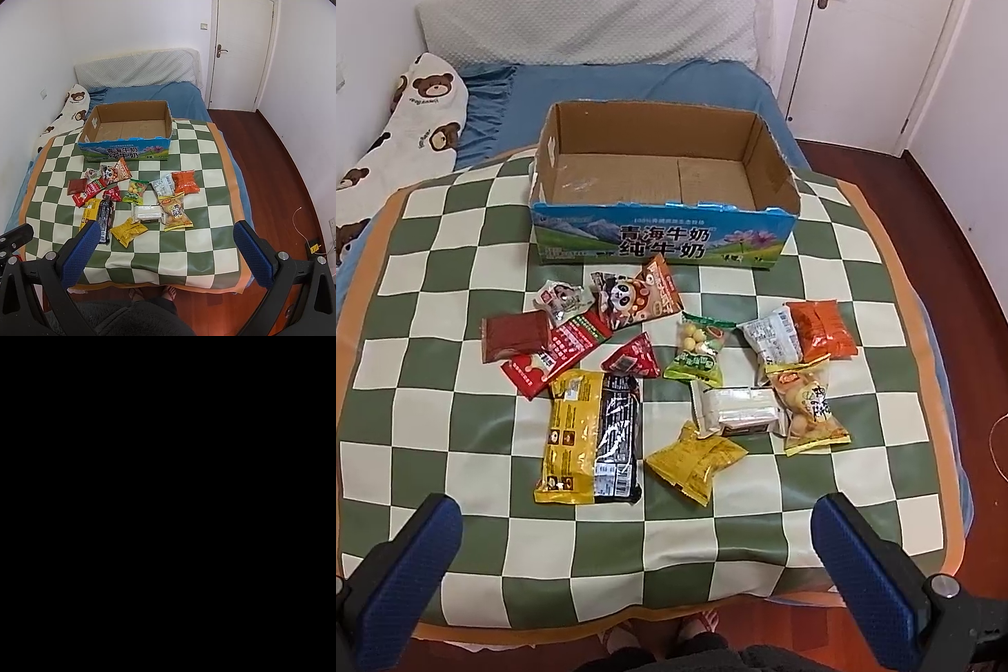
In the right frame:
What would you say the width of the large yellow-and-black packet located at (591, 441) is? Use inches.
4 in
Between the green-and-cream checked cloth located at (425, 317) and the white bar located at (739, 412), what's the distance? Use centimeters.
42 cm
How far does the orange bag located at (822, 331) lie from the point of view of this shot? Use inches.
20 in
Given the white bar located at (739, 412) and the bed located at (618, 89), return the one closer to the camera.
the white bar
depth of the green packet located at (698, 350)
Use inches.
20 in
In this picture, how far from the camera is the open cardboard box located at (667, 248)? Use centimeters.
54 cm
